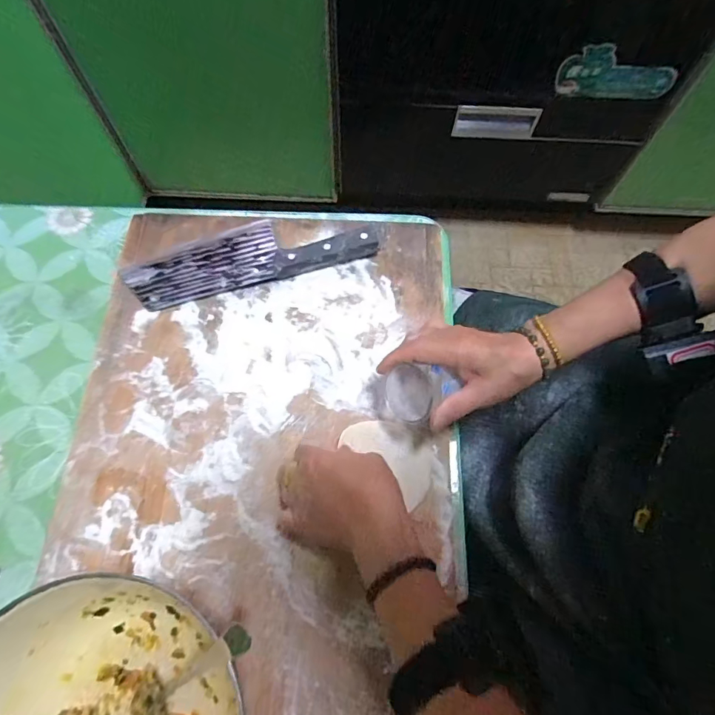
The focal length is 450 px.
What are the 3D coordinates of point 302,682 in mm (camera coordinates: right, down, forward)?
(-44, 259, 355)

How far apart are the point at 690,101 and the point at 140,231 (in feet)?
3.114

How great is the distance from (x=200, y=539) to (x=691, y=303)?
1.452 ft

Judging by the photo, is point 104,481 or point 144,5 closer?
point 104,481

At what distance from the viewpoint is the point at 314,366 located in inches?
17.82

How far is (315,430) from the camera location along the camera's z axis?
0.429 metres

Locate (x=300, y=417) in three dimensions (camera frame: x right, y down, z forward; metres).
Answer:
(-0.056, 0.058, 0.434)

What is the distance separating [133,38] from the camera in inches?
30.24

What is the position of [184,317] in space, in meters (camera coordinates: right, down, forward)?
(-0.183, -0.043, 0.472)

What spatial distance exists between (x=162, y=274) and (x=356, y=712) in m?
0.447

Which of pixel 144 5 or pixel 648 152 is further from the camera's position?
pixel 648 152

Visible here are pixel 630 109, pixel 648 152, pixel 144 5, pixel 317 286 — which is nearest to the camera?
pixel 317 286

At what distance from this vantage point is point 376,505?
1.035ft

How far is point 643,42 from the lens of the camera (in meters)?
0.723

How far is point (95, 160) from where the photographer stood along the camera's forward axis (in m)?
0.918

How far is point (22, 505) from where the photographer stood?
420mm

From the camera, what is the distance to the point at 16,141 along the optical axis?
832mm

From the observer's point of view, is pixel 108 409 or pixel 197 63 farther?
pixel 197 63

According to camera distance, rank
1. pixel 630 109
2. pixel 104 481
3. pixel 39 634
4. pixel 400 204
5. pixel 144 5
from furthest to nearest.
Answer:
pixel 400 204, pixel 630 109, pixel 144 5, pixel 104 481, pixel 39 634

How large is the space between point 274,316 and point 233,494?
182mm

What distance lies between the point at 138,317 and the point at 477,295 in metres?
0.387

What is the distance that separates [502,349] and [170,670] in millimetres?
376

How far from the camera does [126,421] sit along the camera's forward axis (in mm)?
431
